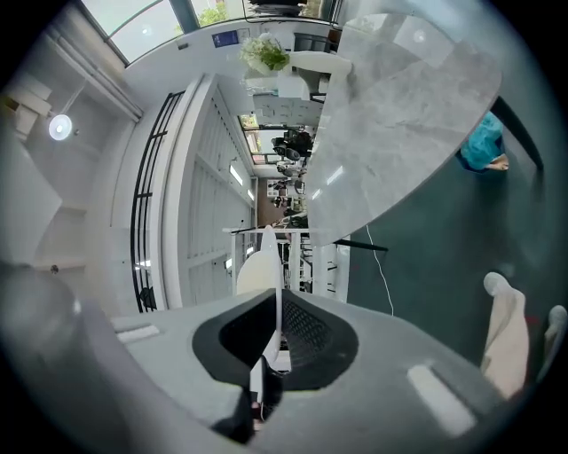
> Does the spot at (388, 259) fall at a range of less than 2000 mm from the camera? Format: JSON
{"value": true}
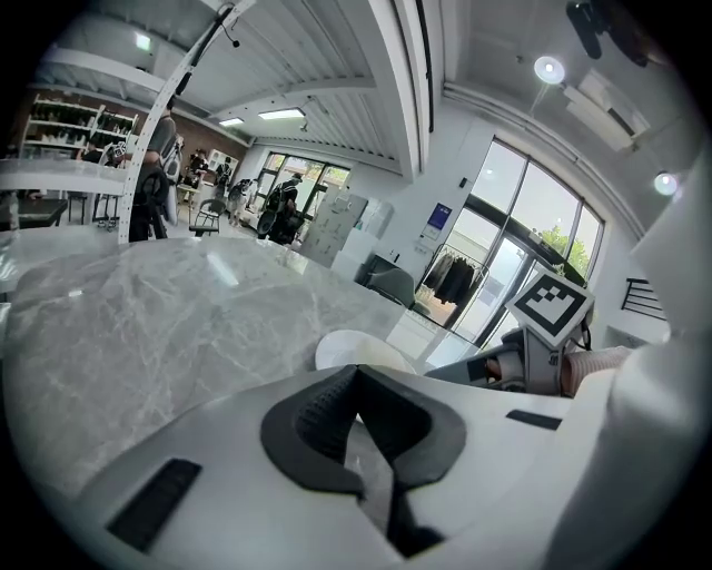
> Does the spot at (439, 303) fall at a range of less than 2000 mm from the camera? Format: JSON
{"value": false}
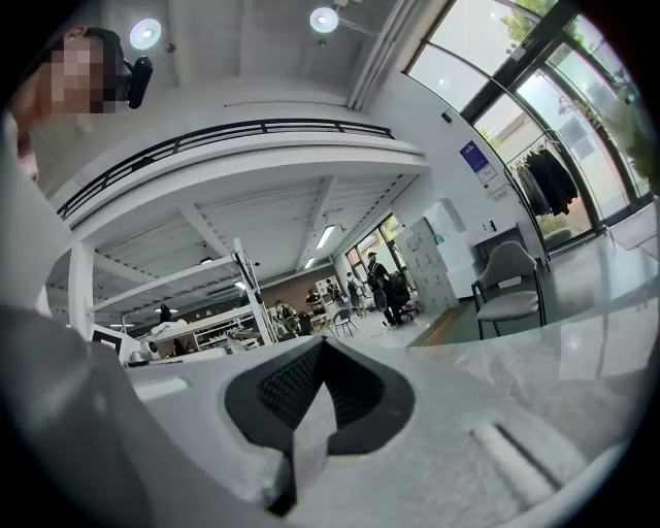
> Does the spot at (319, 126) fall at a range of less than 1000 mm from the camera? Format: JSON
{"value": false}
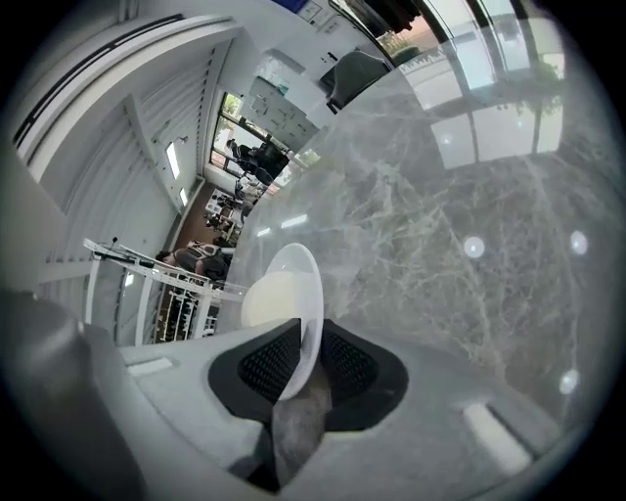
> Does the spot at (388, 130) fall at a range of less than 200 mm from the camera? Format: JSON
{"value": true}
